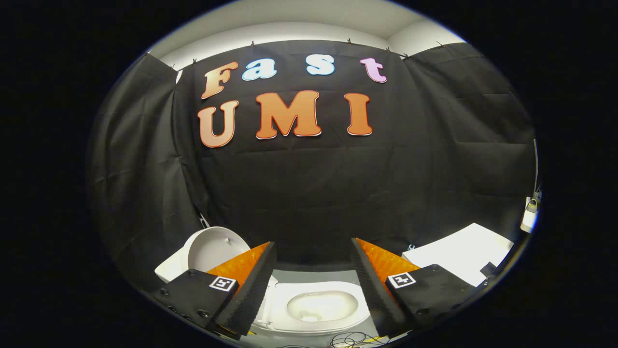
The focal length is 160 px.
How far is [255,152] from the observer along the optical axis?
946 mm

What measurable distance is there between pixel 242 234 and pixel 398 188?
1251 mm

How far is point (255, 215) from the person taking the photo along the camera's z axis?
106.3 cm

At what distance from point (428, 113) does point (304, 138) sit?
100.3 centimetres

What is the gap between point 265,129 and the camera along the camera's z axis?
915 millimetres

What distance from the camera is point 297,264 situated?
119.1cm

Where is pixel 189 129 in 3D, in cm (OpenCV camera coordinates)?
(-97.0, -45.3, 88.5)

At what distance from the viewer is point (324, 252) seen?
1.135m

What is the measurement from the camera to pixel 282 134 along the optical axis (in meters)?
0.926

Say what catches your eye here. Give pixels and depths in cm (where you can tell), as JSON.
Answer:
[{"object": "toilet lid", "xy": [212, 249]}, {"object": "black cloth wall", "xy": [314, 193], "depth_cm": 101.3}, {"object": "grey floor", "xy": [314, 275], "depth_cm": 120.8}, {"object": "white toilet", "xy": [316, 307]}]

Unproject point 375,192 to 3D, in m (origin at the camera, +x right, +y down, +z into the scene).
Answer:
(0.421, 0.095, 1.016)

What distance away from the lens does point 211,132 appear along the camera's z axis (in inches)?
35.60

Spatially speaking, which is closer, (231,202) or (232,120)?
(232,120)

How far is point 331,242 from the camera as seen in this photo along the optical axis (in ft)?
3.628

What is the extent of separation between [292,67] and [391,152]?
1003 mm

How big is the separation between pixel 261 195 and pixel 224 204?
13.60 inches

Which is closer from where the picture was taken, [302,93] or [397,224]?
[302,93]
